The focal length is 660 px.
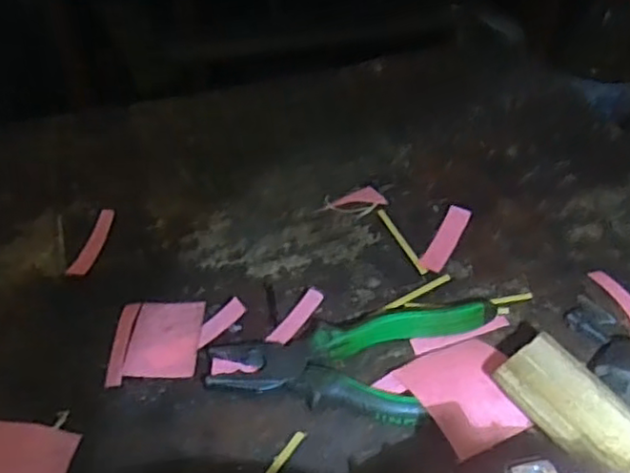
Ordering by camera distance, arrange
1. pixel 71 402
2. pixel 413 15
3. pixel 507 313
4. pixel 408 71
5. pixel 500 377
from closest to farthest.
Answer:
pixel 500 377 < pixel 71 402 < pixel 507 313 < pixel 408 71 < pixel 413 15

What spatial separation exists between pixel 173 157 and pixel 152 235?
10.7cm

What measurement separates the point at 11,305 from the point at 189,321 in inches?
5.18

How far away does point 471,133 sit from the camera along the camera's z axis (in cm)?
62.3

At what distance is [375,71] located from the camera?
71.3cm

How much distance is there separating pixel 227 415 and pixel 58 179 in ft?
0.941

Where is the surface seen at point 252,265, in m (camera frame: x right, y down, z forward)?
(-0.049, 0.022, 0.507)

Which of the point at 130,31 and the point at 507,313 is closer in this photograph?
the point at 507,313

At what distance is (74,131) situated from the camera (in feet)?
2.090

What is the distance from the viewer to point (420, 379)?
413mm

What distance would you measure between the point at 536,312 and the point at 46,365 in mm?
339

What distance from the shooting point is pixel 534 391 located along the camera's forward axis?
14.59 inches

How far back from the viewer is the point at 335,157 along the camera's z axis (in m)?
0.605

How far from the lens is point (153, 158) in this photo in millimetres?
605

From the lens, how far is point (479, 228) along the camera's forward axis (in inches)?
20.92

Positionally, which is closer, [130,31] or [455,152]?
[455,152]

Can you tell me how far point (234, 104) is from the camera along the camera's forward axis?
678 mm

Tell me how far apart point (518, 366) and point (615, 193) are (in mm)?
252

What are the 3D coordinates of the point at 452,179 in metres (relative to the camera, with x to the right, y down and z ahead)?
(0.120, -0.050, 0.575)

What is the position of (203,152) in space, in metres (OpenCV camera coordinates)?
(-0.105, -0.079, 0.618)

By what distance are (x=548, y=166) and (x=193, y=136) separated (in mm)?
331

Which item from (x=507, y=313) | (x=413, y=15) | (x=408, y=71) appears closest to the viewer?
(x=507, y=313)

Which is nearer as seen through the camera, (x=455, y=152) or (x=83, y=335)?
(x=83, y=335)
